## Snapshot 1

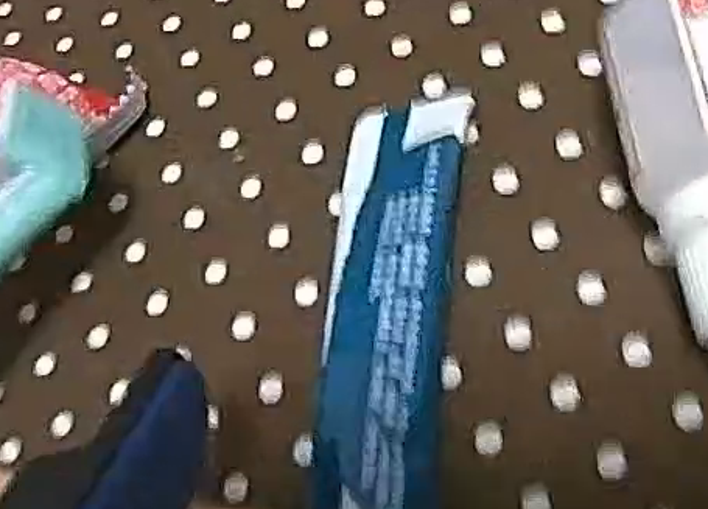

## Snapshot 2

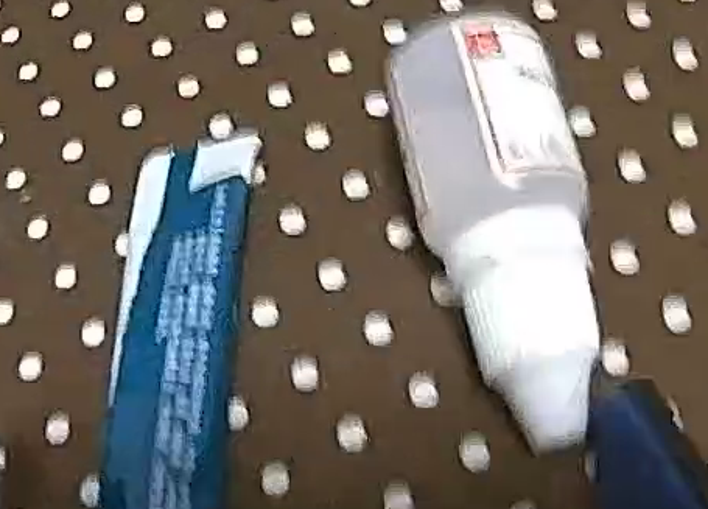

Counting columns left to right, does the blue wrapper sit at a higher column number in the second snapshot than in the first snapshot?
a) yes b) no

b

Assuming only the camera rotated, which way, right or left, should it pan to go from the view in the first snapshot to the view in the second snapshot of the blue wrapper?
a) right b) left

a

